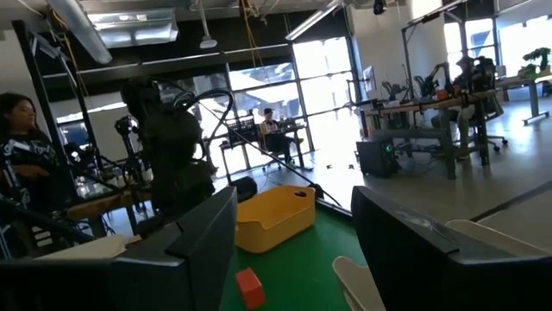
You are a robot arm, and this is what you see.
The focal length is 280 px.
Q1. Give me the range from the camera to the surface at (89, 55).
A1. Close to 3.55m.

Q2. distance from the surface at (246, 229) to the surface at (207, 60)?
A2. The distance is about 4.05m.

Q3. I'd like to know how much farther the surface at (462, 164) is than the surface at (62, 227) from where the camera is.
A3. 2.59m behind.

